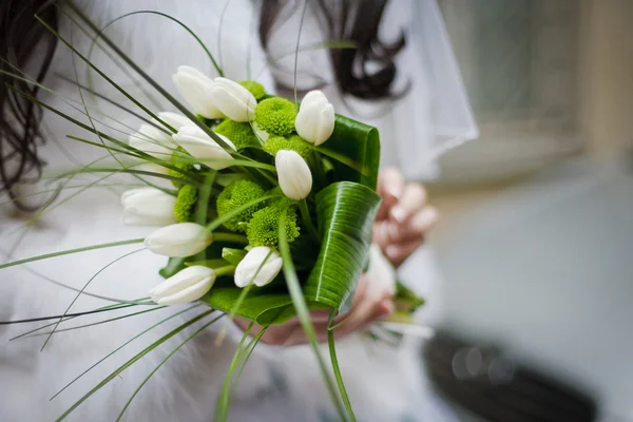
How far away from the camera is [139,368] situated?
40 centimetres

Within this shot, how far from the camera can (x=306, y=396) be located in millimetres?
527

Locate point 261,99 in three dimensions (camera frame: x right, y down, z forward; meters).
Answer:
(-0.04, -0.08, 0.37)

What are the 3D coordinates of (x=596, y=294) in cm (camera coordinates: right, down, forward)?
(67, 20, 117)

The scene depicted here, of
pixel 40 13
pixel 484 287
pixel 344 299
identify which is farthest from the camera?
pixel 484 287

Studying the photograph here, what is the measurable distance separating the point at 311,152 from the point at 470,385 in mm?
767

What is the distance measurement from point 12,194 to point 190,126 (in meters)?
0.22

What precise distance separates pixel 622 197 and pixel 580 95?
69 cm

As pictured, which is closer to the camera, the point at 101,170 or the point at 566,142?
the point at 101,170

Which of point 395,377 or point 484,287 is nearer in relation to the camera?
point 395,377

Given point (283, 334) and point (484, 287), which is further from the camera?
point (484, 287)

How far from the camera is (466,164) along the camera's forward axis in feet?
5.92

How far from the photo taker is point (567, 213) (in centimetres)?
137

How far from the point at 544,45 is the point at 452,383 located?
140 cm

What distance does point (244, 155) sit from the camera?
34 cm

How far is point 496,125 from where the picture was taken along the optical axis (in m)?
1.83

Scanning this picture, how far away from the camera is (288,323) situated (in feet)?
1.35

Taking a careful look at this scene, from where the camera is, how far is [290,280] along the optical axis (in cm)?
21

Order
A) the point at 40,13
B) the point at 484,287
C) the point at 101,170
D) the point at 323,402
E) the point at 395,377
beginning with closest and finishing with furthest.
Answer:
the point at 101,170 → the point at 40,13 → the point at 323,402 → the point at 395,377 → the point at 484,287

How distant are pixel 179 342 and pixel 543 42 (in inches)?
71.7

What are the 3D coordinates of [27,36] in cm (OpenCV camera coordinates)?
(-24, -15, 41)

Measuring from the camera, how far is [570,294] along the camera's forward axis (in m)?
1.19

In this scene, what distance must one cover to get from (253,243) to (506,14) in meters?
1.75
